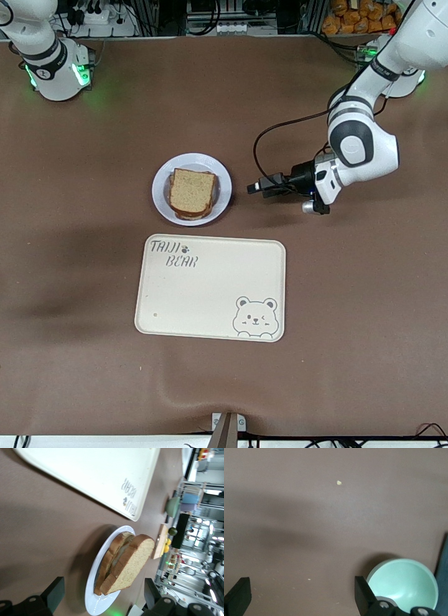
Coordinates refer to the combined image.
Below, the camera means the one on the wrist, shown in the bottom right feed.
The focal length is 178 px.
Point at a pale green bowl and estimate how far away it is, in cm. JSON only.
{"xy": [403, 585], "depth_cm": 36.0}
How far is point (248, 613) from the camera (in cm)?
37.9
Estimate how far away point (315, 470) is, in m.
0.365
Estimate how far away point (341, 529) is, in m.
0.371
